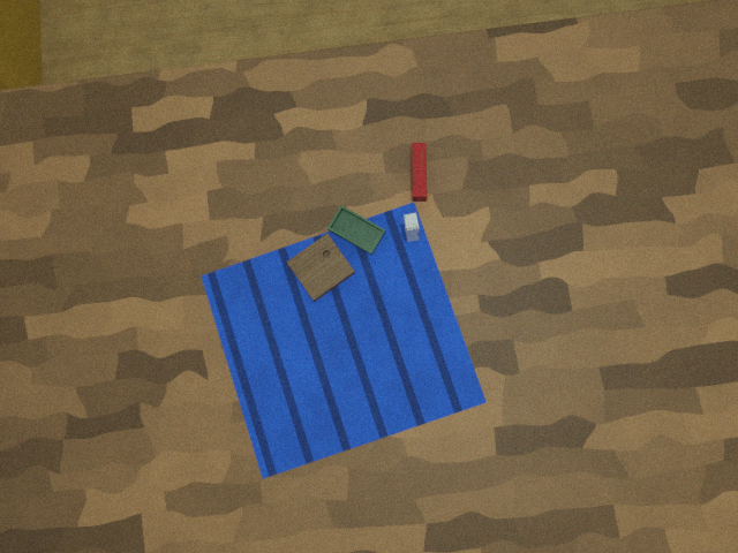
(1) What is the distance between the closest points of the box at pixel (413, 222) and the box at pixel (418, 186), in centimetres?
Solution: 3.5
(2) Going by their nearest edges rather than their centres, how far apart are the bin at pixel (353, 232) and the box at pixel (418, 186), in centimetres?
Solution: 5.8
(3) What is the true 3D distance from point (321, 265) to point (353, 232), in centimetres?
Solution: 6.8
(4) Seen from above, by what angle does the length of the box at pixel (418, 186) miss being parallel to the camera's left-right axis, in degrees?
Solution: 90
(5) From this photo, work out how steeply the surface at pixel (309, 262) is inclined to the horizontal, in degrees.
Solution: 0
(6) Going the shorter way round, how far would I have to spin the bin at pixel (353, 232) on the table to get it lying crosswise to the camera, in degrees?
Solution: 30
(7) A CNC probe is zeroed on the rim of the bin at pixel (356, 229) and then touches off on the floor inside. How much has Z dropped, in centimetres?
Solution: 1.0
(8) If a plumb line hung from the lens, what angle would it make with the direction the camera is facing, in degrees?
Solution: 9
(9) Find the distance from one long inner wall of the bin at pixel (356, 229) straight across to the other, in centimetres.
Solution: 3.3
